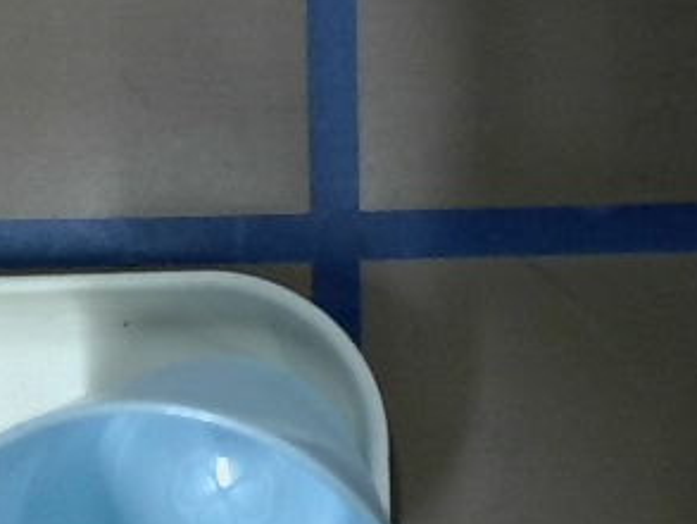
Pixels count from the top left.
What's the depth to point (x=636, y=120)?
Approximately 21.0 centimetres.

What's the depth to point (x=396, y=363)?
Approximately 21.7 centimetres.

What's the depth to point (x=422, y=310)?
Approximately 21.5 centimetres.

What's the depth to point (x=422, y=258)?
Approximately 21.4 centimetres.

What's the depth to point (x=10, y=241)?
Approximately 21.5 centimetres.

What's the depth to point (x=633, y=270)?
Approximately 21.3 centimetres.

